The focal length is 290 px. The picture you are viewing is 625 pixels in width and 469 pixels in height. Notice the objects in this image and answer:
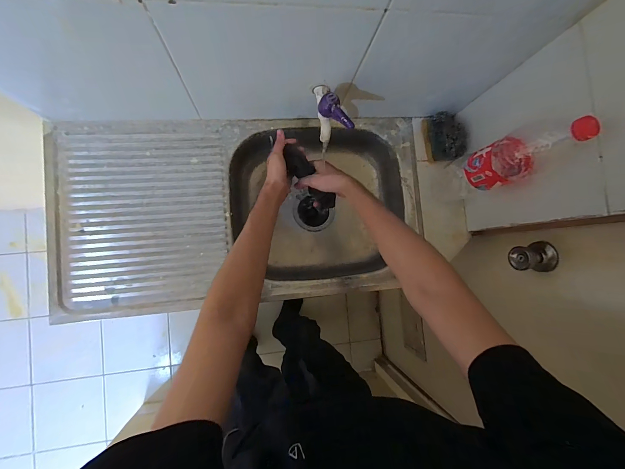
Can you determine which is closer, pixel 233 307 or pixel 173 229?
pixel 233 307

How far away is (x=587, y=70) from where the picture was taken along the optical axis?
1.381 feet

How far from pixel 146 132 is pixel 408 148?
1.948 ft

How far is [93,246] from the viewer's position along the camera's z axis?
57.8cm

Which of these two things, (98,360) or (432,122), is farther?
(98,360)

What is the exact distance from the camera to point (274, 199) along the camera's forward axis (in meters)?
0.549

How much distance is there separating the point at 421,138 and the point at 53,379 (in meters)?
1.870

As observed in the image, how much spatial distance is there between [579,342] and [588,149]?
0.475m

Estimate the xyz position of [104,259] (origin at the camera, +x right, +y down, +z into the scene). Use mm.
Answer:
(-427, 50, 588)

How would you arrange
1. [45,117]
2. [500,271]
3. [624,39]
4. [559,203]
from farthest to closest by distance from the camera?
[500,271], [45,117], [559,203], [624,39]

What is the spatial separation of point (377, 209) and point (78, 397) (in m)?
1.684

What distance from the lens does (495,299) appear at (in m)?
0.764

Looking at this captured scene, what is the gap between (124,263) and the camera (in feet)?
1.948

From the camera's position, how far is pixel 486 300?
78.8 centimetres

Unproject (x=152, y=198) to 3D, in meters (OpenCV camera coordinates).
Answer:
(-0.343, -0.077, 0.612)

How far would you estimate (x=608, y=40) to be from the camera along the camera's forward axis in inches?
15.54

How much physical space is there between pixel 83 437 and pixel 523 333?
1.806 metres

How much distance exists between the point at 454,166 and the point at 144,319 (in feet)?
4.908

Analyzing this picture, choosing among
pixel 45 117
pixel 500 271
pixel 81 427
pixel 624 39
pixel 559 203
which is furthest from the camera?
pixel 81 427

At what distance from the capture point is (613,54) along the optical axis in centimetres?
39.1

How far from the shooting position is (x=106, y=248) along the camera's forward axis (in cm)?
58.8

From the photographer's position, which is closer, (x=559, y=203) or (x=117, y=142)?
(x=559, y=203)

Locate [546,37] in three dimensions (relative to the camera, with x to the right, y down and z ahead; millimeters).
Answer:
(374, -314, 456)
